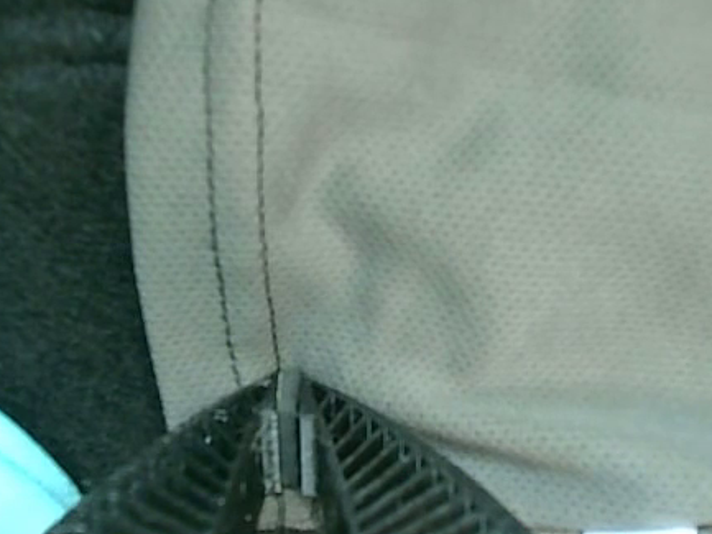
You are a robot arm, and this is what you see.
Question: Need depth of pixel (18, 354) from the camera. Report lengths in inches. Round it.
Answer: 5 in

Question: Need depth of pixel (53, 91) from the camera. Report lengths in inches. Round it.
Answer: 5 in

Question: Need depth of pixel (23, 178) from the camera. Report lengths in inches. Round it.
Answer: 5 in

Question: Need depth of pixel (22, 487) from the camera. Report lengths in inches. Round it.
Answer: 5 in

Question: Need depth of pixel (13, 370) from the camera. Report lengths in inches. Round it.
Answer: 5 in

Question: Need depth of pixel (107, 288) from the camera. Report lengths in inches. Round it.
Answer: 5 in

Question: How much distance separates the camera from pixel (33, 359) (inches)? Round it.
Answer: 5 in

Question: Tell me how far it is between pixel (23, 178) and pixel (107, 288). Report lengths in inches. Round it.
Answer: 1 in

